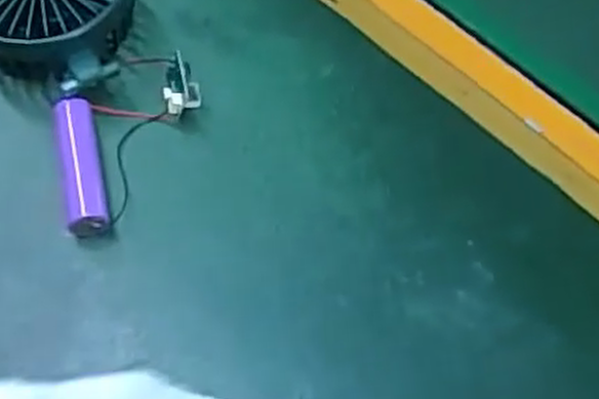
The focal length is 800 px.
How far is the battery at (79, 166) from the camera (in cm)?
37.3
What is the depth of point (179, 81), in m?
0.39
